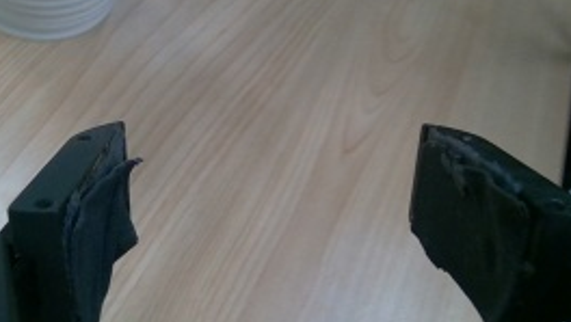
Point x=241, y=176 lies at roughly 210 mm from the camera.
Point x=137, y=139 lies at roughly 195 mm from the camera.
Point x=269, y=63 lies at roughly 244 mm from the camera.
